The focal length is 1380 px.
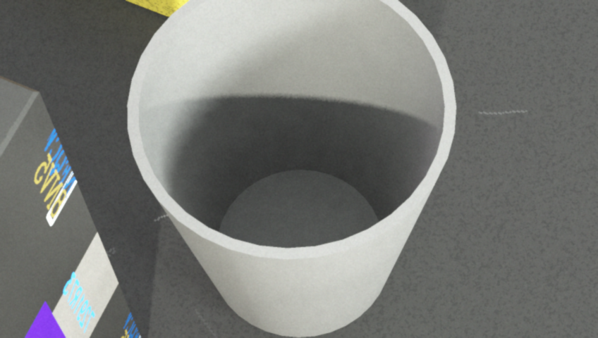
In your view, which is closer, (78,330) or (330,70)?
(78,330)

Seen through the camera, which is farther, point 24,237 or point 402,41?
point 402,41

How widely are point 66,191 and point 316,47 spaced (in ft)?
0.371

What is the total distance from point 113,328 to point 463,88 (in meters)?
0.158

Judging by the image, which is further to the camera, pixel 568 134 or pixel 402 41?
pixel 568 134

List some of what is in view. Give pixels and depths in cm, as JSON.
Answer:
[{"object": "cup", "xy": [293, 148], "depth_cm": 45.6}]

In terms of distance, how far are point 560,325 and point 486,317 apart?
24 millimetres

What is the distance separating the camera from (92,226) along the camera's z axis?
34.9 centimetres

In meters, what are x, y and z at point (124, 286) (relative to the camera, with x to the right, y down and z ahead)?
(-0.058, 0.039, 0.455)

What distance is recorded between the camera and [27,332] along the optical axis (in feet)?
1.091

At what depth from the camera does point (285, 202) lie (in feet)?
1.516

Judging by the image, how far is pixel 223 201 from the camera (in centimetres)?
45.5

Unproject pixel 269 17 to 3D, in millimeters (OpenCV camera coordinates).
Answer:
(-9, -44, 396)

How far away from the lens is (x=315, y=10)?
0.394m

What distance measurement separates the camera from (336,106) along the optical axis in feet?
1.415

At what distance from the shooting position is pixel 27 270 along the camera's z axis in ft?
1.040

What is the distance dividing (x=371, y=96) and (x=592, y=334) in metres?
0.108

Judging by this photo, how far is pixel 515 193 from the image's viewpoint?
46.6 centimetres
